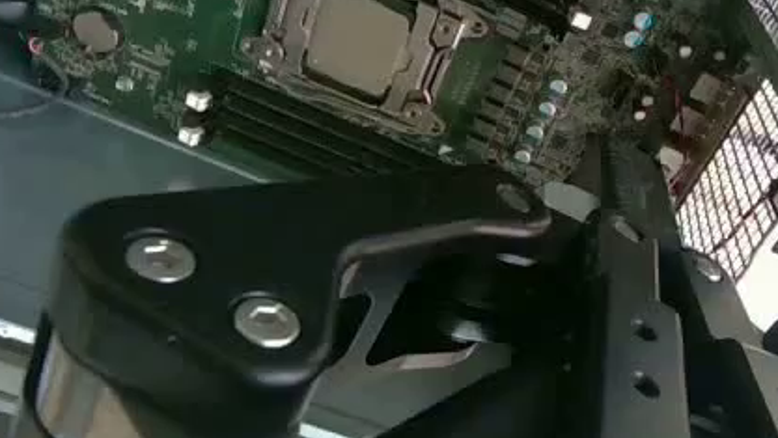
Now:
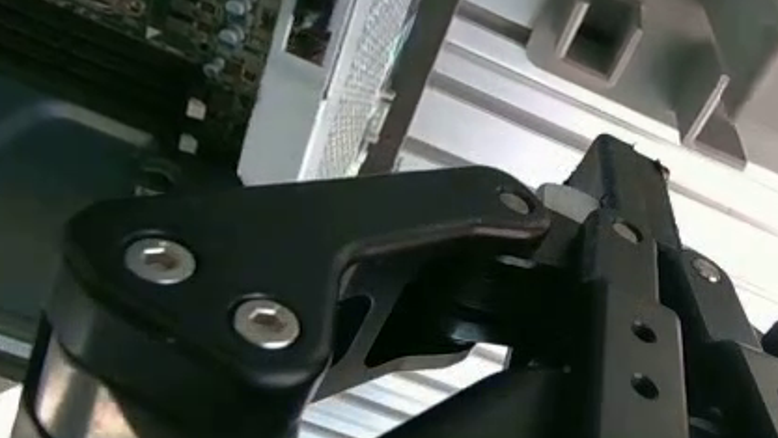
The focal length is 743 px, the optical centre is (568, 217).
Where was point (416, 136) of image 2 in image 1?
hidden
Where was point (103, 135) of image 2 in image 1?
hidden
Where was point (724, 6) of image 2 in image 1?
out of view
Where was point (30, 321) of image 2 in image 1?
out of view
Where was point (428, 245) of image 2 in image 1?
on the gripper
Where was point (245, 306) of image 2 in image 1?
on the gripper
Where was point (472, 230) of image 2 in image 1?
on the gripper
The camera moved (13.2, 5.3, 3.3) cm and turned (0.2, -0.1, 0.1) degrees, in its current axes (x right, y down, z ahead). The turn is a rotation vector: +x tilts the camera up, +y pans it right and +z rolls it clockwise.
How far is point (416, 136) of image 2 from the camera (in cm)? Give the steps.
Match in image 1: hidden, so can't triangulate
Estimated depth ≈ 38.5 cm
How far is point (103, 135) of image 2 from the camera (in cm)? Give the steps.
Match in image 1: hidden, so can't triangulate
Estimated depth ≈ 35.8 cm
